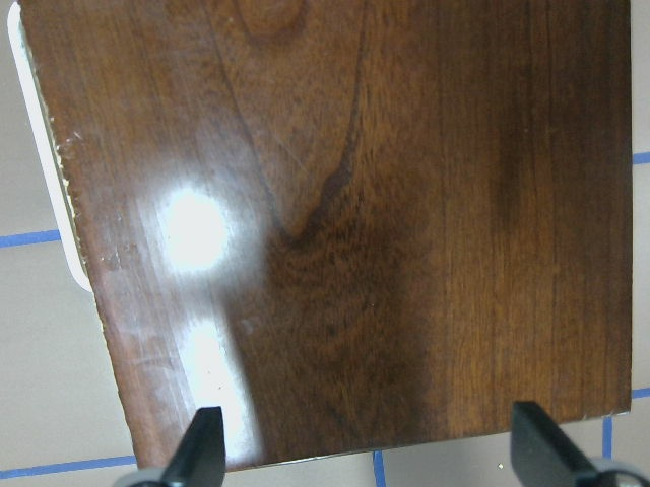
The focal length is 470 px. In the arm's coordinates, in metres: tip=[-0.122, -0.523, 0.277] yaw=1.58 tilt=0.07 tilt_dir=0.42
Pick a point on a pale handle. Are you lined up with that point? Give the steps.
Pale handle: at (41, 152)
Going straight down, the gripper lands at: (349, 333)
Error right in the image ≈ -0.258 m
Error up in the image ≈ 0.098 m
Image right, in the arm's axes = (cos(yaw), sin(yaw)) = (cos(1.58), sin(1.58)) = (-0.009, 1.000)
Image up, in the arm's axes = (-sin(yaw), cos(yaw)) = (-1.000, -0.009)
Move = error right · image right + error up · image up = -0.258 · (-0.009, 1.000) + 0.098 · (-1.000, -0.009) = (-0.096, -0.259) m
Goal = tip + move = (-0.122, -0.523) + (-0.096, -0.259) = (-0.218, -0.782) m
Distance to move = √((-0.096)² + (-0.259)²) = 0.276 m
Lined up (within 0.02 m)? 0.276 ≥ 0.02, so no
